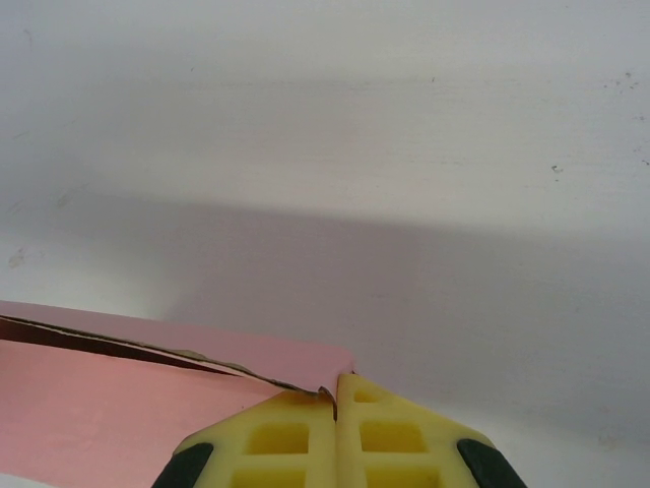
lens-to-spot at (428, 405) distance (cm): 19.1
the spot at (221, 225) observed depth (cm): 25.8
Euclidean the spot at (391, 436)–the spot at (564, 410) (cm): 14.6
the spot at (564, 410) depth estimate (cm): 17.6
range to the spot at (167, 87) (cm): 31.9
